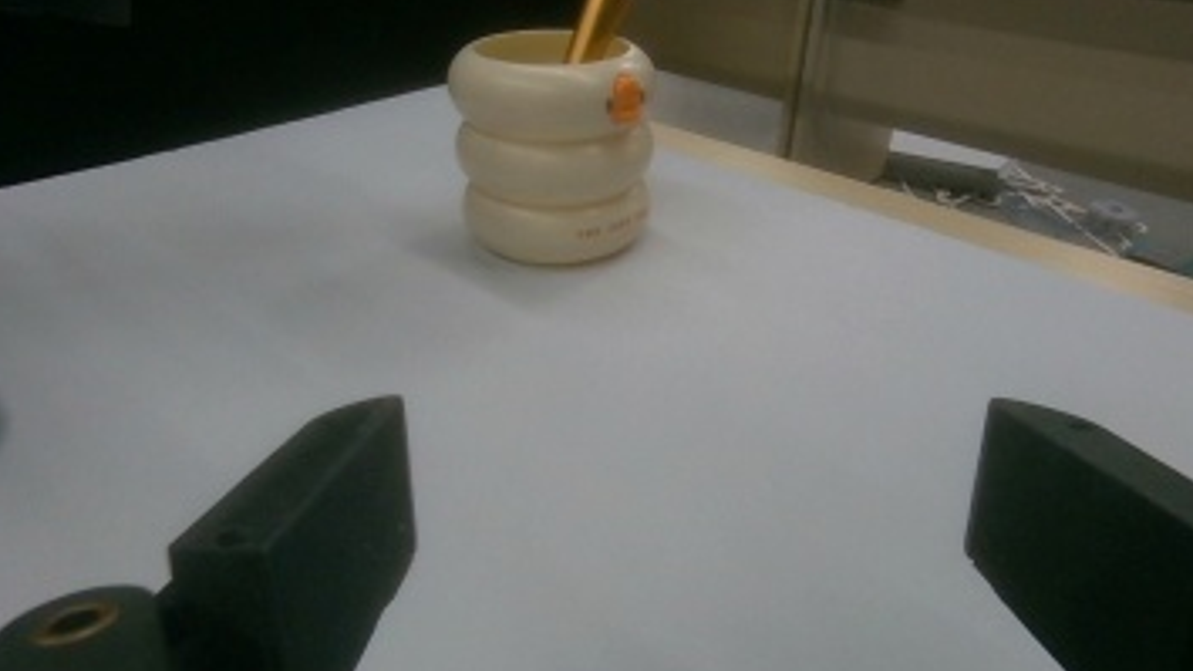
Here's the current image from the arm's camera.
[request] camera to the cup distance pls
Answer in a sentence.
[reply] Measured from the camera, the cup is 34.4 cm away.
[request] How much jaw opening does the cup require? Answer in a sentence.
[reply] The cup has a width of 9.9 cm.
